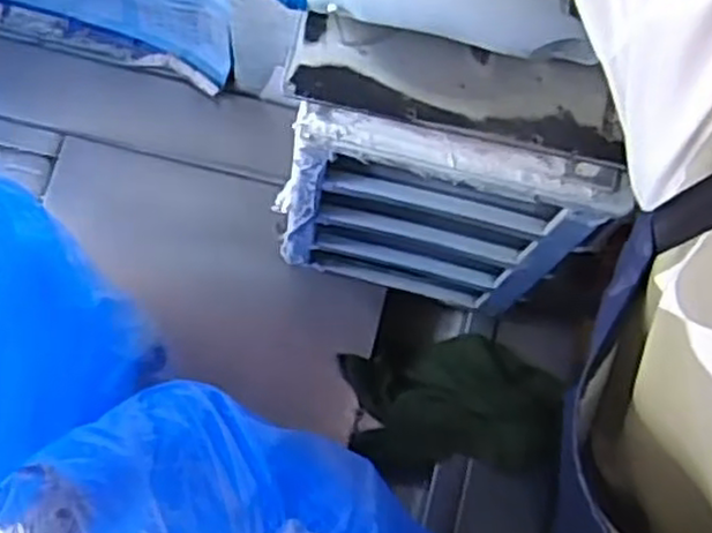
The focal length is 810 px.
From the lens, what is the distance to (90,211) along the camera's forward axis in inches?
29.43

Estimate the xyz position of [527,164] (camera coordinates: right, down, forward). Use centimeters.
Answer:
(10.4, -6.1, 51.1)

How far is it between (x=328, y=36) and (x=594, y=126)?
0.572 ft

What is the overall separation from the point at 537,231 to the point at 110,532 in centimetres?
37.2

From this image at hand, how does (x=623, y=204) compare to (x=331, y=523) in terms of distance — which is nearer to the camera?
(x=331, y=523)

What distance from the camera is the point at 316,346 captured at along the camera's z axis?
73.3cm

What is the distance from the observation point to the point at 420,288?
733 millimetres

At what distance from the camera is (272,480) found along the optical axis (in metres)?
0.340

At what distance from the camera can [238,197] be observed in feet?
2.505

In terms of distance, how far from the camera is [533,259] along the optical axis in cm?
60.1

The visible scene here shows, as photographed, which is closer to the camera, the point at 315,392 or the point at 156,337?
the point at 156,337

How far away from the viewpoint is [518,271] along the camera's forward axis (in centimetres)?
63.1

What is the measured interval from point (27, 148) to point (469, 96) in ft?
1.493

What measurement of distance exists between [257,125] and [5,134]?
242 millimetres

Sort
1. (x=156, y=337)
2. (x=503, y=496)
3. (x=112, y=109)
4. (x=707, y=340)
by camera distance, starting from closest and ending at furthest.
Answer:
(x=707, y=340), (x=156, y=337), (x=503, y=496), (x=112, y=109)

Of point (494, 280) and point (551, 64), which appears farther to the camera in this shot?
point (494, 280)

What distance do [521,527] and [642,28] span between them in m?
0.532

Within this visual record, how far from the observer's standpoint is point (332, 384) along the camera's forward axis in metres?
0.726

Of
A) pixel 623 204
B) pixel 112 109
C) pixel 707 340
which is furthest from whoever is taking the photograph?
pixel 112 109

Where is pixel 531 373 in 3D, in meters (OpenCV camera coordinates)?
(0.156, 0.096, 0.734)

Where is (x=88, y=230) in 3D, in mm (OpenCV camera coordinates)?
(-247, -33, 737)

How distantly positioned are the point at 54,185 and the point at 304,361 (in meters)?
0.290

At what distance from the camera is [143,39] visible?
0.791 metres
